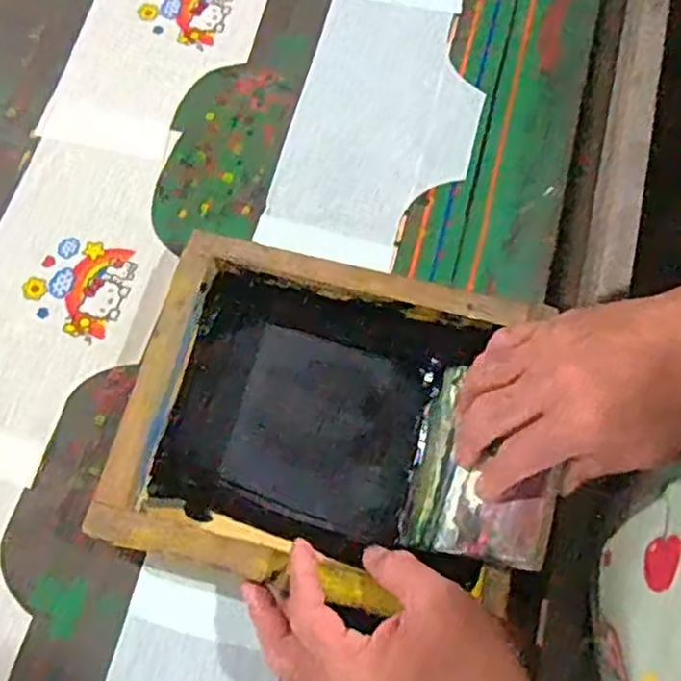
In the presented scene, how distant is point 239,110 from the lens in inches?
23.71

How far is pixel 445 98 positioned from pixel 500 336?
0.842 ft

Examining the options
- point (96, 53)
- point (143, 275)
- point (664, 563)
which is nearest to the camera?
point (664, 563)

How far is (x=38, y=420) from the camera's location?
1.705 feet

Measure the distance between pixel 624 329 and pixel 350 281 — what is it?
0.191 metres

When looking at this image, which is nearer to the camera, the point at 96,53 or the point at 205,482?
the point at 205,482

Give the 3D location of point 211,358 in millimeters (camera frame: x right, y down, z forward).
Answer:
(-97, 13, 532)

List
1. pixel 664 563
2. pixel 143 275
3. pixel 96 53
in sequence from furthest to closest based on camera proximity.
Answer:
1. pixel 96 53
2. pixel 143 275
3. pixel 664 563

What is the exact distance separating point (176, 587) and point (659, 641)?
0.974 feet

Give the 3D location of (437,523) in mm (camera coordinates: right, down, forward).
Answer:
(63, 119, 461)

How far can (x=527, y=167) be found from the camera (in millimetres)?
589

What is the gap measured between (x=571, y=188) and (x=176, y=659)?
18.40 inches

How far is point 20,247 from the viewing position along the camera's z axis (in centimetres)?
56.3

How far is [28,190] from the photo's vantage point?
57.5cm

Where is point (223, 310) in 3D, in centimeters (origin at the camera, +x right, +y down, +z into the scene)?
(-8.8, -2.3, 53.7)

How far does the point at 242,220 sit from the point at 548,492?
1.033 ft

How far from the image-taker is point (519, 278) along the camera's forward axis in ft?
1.760

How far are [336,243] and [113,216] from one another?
0.180 meters

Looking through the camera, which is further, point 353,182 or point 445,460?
point 353,182

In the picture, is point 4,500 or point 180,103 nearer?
point 4,500

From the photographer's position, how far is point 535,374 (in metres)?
0.404

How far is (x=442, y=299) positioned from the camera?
1.668ft

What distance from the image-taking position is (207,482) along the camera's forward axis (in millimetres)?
504
